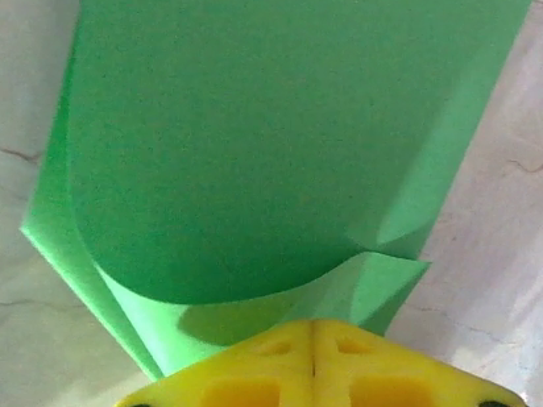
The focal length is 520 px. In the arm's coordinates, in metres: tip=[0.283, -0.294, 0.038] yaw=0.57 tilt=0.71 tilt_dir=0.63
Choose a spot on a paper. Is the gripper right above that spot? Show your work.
Paper: pixel (306, 3)
Spot straight below the gripper: (271, 313)
Offset right in the picture: about 0.008 m
Offset up in the picture: about 0.058 m
Picture right, in the arm's axes = (cos(yaw), sin(yaw)) = (cos(0.57), sin(0.57)) = (0.842, 0.540)
Picture up, in the arm's axes = (-sin(yaw), cos(yaw)) = (-0.540, 0.842)
Move = offset right * picture right + offset up * picture up = 0.008 * (0.842, 0.540) + 0.058 * (-0.540, 0.842) = (-0.025, 0.053) m
Target = tip + move = (0.283, -0.294) + (-0.025, 0.053) = (0.258, -0.241) m
Distance to move = sqrt((-0.025)^2 + 0.053^2) = 0.059 m
Lined up (within 0.02 m)? 0.059 >= 0.02, so no
